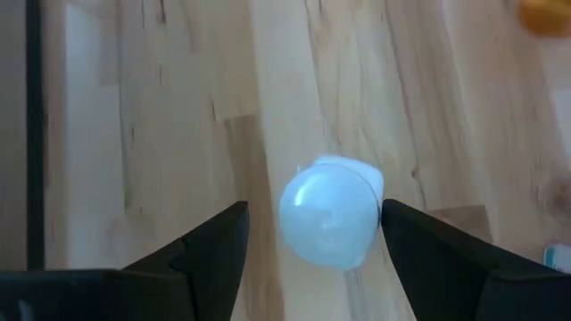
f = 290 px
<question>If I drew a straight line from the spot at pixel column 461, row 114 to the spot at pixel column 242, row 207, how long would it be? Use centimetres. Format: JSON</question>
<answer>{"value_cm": 15.4}</answer>
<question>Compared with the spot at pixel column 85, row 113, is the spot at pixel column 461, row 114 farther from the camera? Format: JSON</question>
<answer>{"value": false}</answer>
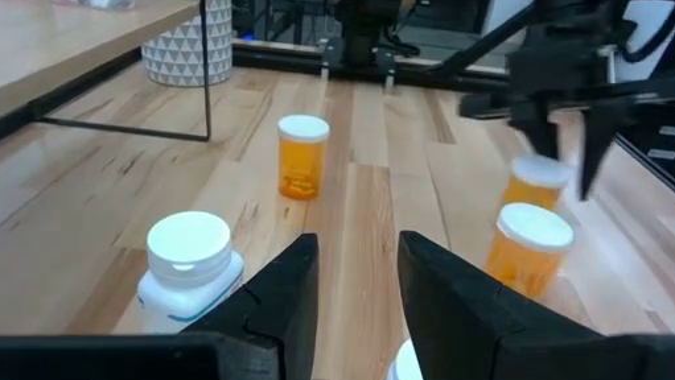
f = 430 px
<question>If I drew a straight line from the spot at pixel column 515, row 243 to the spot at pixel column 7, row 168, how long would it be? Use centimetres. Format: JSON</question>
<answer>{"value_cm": 43.8}</answer>
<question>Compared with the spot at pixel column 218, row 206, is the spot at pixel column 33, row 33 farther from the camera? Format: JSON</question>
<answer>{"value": false}</answer>
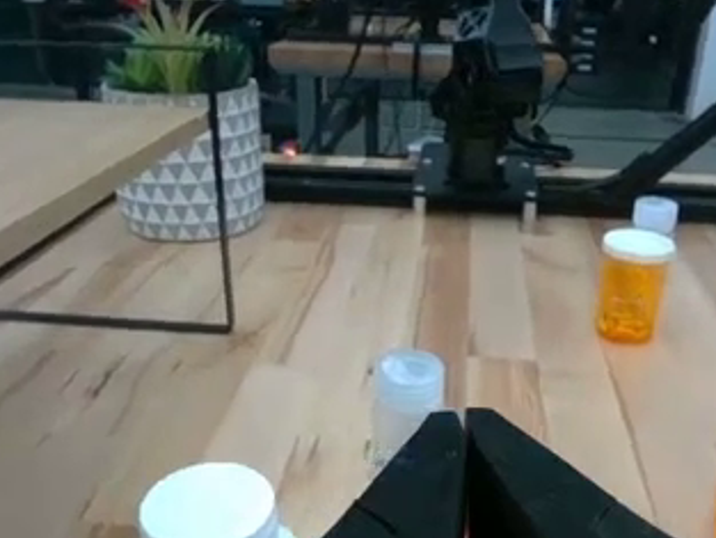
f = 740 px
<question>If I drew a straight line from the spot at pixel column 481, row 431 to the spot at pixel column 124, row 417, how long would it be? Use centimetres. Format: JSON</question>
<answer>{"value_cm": 35.0}</answer>
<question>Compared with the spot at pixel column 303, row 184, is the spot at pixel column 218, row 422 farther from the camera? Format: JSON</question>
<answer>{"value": false}</answer>
